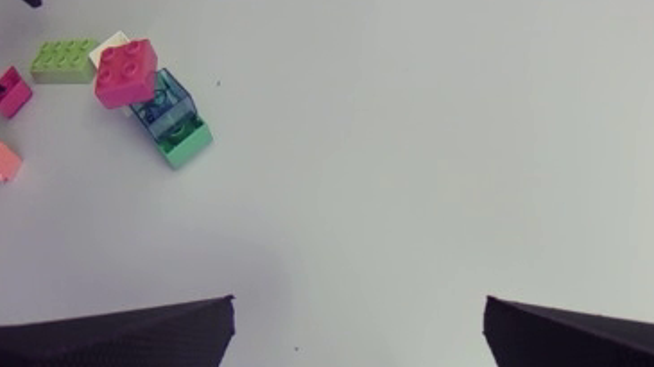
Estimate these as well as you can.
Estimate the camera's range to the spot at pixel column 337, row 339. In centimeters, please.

20.8

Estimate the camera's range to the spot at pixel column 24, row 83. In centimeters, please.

26.2

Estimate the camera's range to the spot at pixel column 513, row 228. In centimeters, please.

23.4

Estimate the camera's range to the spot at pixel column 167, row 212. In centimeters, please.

23.6

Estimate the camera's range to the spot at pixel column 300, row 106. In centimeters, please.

26.7

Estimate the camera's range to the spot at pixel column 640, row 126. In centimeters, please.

27.1

